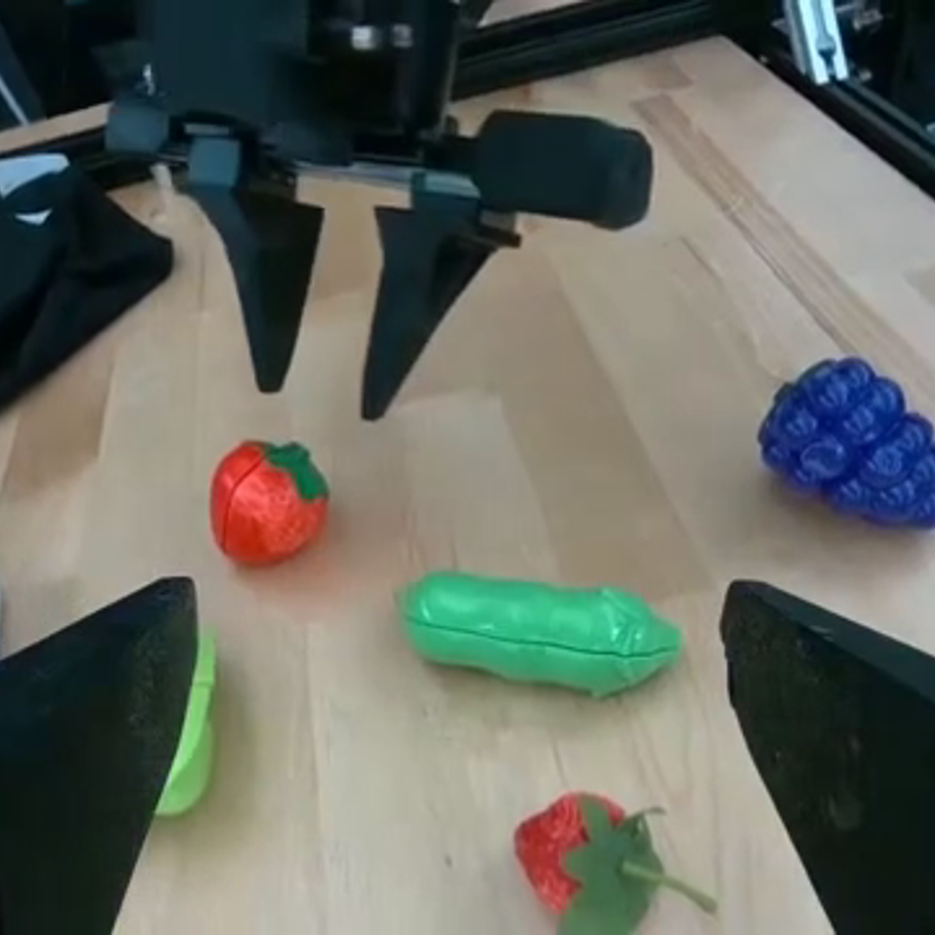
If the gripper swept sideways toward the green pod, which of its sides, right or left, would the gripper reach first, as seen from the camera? left
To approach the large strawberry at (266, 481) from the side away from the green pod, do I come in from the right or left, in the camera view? left
